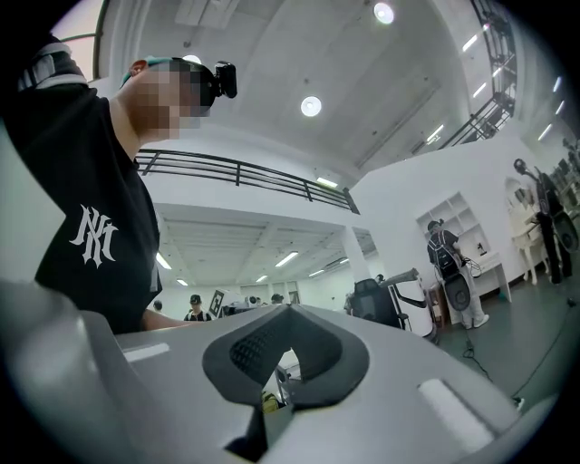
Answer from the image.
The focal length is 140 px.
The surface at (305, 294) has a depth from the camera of 662.2 cm.
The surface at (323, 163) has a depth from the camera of 405.0 cm.
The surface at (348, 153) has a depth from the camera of 482.4 cm.
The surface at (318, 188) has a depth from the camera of 329.7 cm.
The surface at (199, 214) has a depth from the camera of 158.2 cm.
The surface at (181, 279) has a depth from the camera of 356.1 cm.
